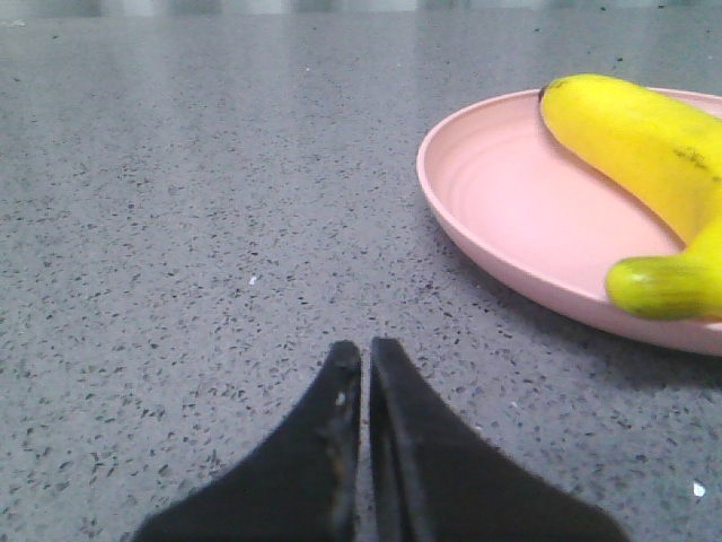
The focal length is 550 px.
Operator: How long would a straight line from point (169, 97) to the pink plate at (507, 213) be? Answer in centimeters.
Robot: 26.7 cm
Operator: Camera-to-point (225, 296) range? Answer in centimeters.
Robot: 21.3 cm
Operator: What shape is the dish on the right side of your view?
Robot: It looks round, with a raised rim, though part of it is cut off by the edge of the photo.
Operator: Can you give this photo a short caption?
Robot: A yellow banana rests on a pink plate on a speckled grey surface.
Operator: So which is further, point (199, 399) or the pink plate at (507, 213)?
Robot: the pink plate at (507, 213)
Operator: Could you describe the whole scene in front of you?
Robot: I see a grey surface covered in light and dark speckles, most of it empty. On the right, partly out of view, is a pink plate holding a yellow banana with a greenish end. The dark, blurry fingers of my gripper reach in from the bottom of the view.
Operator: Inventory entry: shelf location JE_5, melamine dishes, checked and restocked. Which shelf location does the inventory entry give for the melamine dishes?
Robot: JE_5
